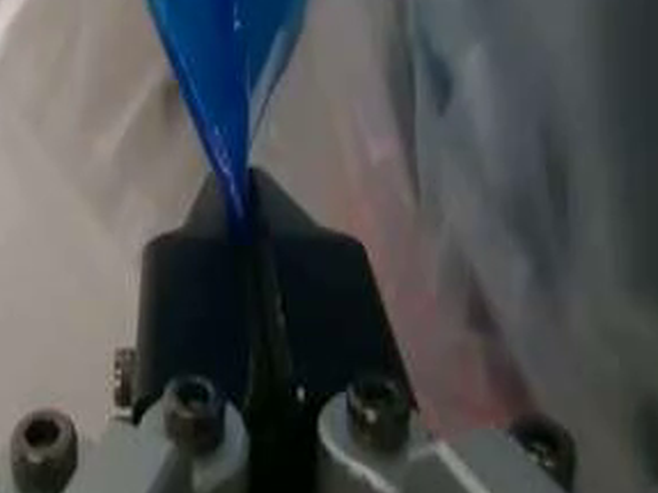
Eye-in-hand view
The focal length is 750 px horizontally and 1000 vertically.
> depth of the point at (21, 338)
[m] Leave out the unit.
0.394
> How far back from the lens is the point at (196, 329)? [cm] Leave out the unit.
10.1
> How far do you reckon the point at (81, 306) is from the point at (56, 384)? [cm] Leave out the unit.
3.7
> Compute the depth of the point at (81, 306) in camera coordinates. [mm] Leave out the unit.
414
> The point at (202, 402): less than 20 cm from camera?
Yes.
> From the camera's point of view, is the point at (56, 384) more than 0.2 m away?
Yes.
